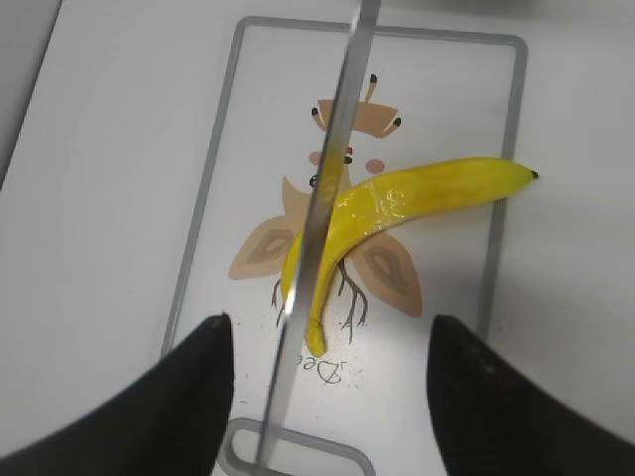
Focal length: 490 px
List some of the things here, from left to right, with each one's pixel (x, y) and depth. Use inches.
- white cutting board: [367, 394], 12.8 in
- yellow banana: [386, 200], 12.3 in

